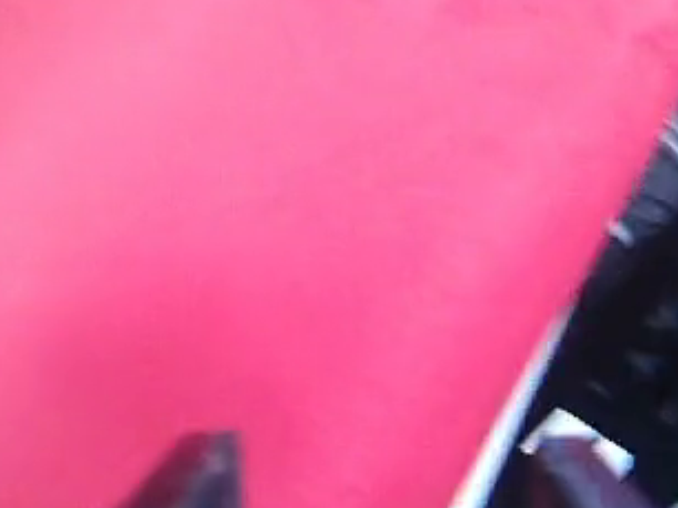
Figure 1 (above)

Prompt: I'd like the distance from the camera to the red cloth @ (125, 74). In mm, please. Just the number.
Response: 189

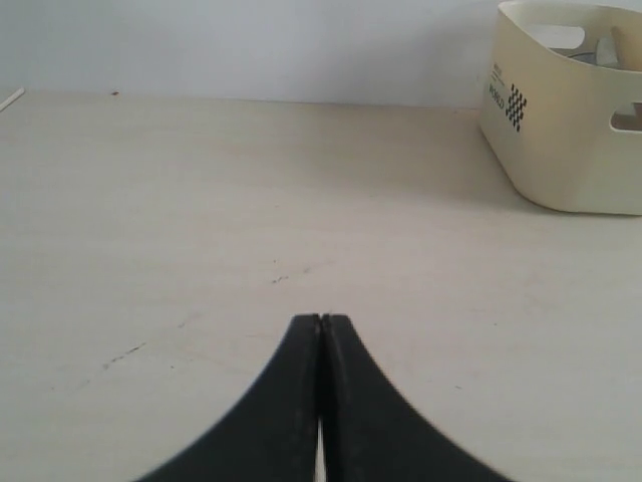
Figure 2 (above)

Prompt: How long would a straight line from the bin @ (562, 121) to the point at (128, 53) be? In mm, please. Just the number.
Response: 505

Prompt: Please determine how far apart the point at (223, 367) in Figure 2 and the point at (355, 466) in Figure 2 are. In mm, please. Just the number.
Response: 270

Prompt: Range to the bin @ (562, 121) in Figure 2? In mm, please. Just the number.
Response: 424

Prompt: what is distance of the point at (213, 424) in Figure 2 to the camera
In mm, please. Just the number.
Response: 284

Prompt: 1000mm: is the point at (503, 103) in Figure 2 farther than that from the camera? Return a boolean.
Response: False

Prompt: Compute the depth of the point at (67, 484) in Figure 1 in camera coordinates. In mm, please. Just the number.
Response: 188

